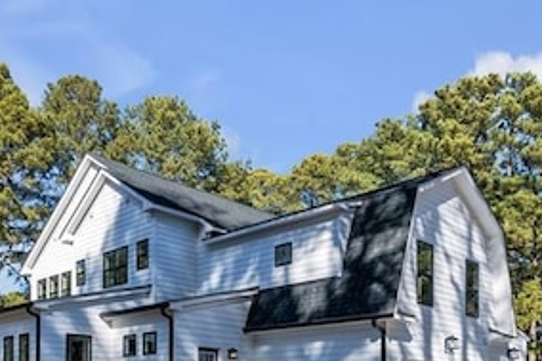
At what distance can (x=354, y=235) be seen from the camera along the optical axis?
15953 millimetres

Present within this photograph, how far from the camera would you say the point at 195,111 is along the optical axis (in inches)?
1568

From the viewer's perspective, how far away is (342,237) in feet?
52.5

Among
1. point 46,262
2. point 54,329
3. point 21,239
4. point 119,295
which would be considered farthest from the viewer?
point 21,239

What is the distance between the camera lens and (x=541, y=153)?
99.9 feet

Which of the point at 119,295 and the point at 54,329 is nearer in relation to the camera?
the point at 54,329

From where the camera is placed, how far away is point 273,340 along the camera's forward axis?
1572 centimetres

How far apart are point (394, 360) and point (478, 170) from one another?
19.6 meters

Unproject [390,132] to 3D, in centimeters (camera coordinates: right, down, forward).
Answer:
(666, -255, 3892)

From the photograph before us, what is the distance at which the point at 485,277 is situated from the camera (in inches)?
721

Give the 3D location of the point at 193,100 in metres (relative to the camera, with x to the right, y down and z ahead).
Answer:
(-4.64, -4.61, 39.49)

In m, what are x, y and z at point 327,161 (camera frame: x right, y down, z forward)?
(3.27, -1.01, 40.46)

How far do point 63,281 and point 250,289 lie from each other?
7524mm

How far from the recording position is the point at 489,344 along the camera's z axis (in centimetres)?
1770

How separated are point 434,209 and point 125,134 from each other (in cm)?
2246

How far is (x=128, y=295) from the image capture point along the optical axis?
57.3 feet

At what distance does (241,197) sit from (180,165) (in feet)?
13.3

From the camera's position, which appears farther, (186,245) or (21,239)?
(21,239)

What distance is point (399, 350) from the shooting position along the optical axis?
1424 centimetres

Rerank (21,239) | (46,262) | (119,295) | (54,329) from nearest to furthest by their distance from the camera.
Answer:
1. (54,329)
2. (119,295)
3. (46,262)
4. (21,239)

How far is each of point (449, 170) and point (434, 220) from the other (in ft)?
4.19

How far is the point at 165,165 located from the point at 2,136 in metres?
12.1

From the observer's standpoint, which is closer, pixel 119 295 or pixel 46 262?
pixel 119 295
